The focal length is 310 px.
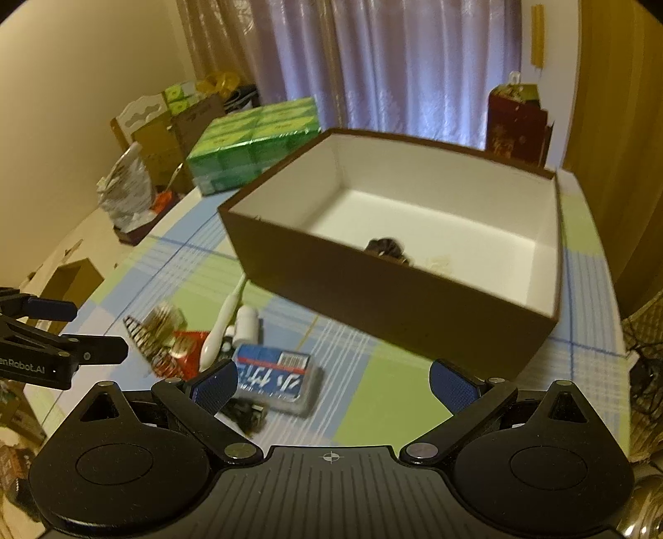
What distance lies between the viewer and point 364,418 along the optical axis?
263 millimetres

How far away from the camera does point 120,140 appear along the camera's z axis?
3.607ft

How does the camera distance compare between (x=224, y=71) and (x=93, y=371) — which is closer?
(x=93, y=371)

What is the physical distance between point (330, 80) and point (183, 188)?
2.860 ft

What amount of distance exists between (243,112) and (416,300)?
2.152 feet

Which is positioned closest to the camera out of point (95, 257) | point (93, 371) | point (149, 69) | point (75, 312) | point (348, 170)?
point (75, 312)

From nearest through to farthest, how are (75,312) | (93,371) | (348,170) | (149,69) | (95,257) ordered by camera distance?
(75,312) → (93,371) → (348,170) → (95,257) → (149,69)

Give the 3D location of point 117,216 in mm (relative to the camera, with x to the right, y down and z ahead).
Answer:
(-857, -285, 1013)

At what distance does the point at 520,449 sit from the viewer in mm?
51

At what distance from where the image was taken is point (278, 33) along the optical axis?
1.159 metres

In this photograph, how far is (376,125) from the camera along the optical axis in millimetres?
1428

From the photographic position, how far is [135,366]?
32.8 centimetres

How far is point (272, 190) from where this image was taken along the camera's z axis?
38.0cm

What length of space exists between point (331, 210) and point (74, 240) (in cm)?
152.8

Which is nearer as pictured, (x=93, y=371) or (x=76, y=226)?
(x=93, y=371)

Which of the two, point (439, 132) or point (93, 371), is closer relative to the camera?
point (93, 371)

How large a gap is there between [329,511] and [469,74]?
60.23 inches

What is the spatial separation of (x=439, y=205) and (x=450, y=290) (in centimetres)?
26.7

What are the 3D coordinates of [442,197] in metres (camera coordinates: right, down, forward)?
(0.164, -0.131, 0.421)

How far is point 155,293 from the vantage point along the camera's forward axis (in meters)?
0.414

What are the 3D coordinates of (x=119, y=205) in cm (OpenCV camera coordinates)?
(-85.2, -33.0, 101.3)

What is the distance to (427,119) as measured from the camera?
132.2 centimetres

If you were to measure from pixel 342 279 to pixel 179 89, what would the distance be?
1.466 meters
